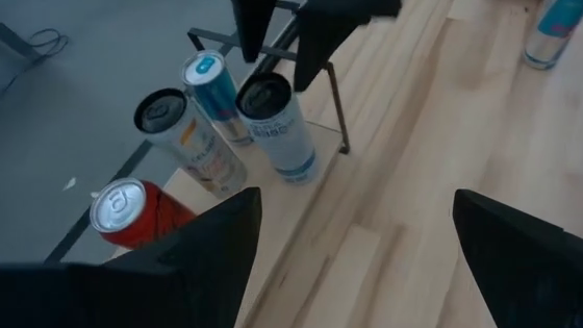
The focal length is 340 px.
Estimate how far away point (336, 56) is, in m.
0.607
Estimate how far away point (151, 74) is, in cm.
192.8
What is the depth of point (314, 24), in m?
0.229
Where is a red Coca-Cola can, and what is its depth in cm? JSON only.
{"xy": [137, 213], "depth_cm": 30.8}
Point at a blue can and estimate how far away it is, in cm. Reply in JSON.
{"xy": [209, 81], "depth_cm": 36.8}
